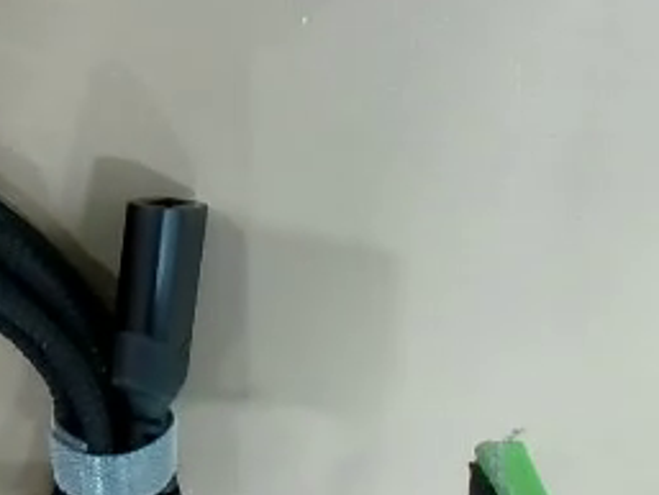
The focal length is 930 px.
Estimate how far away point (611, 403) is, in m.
0.182
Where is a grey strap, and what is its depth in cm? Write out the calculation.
Location: (101, 480)
Edges: (53, 467), (176, 462)
Apparent span = √((176 − 53)² + (467 − 462)²) = 123 px
Physical span ≈ 2.1 cm
Distance = focal length × physical span ÷ apparent span = 930 × 2.1 ÷ 123 = 15.9 cm
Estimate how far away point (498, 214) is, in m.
0.165
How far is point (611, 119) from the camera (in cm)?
16.1
